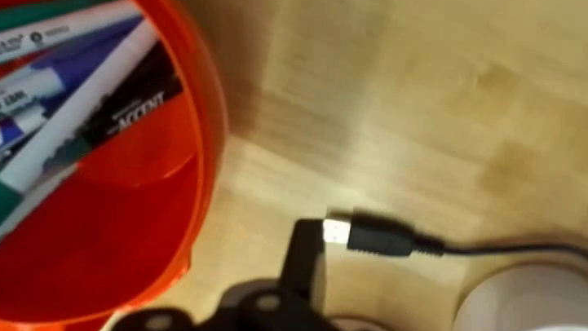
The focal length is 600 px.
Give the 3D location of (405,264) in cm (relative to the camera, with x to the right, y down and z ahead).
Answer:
(5.3, 4.7, 28.0)

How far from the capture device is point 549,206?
25.8 centimetres

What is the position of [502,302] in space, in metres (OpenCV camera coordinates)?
(0.091, 0.060, 0.249)

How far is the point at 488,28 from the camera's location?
23.9 centimetres

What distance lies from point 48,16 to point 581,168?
22.3 centimetres

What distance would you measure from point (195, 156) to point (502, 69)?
14.1 cm

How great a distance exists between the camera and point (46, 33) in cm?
23.1

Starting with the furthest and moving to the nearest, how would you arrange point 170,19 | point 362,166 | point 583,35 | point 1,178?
point 362,166 → point 583,35 → point 1,178 → point 170,19

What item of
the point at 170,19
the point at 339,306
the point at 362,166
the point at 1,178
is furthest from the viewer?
the point at 339,306

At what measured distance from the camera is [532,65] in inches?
9.45

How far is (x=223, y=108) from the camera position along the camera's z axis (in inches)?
8.70

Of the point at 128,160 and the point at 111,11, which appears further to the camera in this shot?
the point at 128,160

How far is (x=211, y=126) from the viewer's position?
0.660 ft

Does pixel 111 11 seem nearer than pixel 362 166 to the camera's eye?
Yes

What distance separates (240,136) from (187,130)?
23 millimetres

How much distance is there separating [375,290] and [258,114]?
0.102 metres

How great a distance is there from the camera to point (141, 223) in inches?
10.27

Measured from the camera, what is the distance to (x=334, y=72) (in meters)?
0.257

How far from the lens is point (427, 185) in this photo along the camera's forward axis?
0.266 m

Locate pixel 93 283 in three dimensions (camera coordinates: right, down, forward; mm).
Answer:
(-71, 43, 228)

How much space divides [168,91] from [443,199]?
0.126 m

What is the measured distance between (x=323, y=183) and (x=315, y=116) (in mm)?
32

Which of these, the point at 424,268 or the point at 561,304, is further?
the point at 424,268
